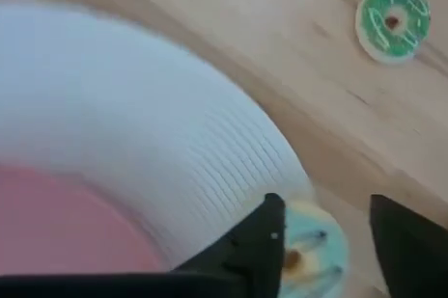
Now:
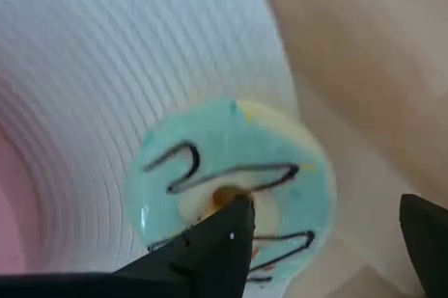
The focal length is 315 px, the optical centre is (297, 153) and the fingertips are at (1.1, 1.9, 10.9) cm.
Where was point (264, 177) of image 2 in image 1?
[309, 243]
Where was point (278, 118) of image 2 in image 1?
[309, 206]
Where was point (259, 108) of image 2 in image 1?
[298, 204]
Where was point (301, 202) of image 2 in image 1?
[330, 252]
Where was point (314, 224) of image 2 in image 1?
[340, 264]
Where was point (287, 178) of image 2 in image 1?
[321, 241]
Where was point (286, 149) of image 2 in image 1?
[317, 223]
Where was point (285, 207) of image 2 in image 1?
[322, 258]
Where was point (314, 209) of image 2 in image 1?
[338, 256]
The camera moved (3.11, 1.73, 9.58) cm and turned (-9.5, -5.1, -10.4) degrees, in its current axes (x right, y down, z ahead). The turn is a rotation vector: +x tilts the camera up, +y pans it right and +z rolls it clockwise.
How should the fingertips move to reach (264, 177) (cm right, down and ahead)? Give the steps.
Same point in image 1: (309, 243)
Lens distortion: small
With the camera's turn undone = (309, 243) rotated by (9.5, 5.1, 10.4) degrees = (325, 192)
Disparity in x = 325 − 264 = 61 px
Pixels from centre = 325 − 297 = 28 px
Depth = (focal length × move right − pixels from centre × move ahead) / disparity = (315 × 3.11 − 28 × 9.58) / 61 = (979.65 − 268.24) / 61 = 711.41 / 61 = 11.7 cm
Right of the camera = (x − centre x) × depth / focal length = (264 − 297) × 11.7 / 315 = -1.2 cm
Down from the camera = (y − centre y) × depth / focal length = (177 − 153) × 11.7 / 315 = 0.9 cm
From the fingertips = (right, down, depth) − fingertips = (-1.2, 0.9, 11.7) − (1.1, 1.9, 10.9) = (-2.3, -1.0, 0.8) cm
Would the fingertips close on that exact spot? maybe
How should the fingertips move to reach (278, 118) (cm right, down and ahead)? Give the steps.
Same point in image 1: (309, 206)
Lens distortion: small
With the camera's turn undone = (309, 206) rotated by (9.5, 5.1, 10.4) degrees = (332, 158)
Disparity in x = 332 − 278 = 54 px
Pixels from centre = 332 − 297 = 35 px
Depth = (focal length × move right − pixels from centre × move ahead) / disparity = (315 × 3.11 − 35 × 9.58) / 54 = (979.65 − 335.3) / 54 = 644.35 / 54 = 11.9 cm
Right of the camera = (x − centre x) × depth / focal length = (278 − 297) × 11.9 / 315 = -0.7 cm
Down from the camera = (y − centre y) × depth / focal length = (118 − 153) × 11.9 / 315 = -1.3 cm
From the fingertips = (right, down, depth) − fingertips = (-0.7, -1.3, 11.9) − (1.1, 1.9, 10.9) = (-1.8, -3.2, 1.0) cm
Would the fingertips close on that exact spot? no
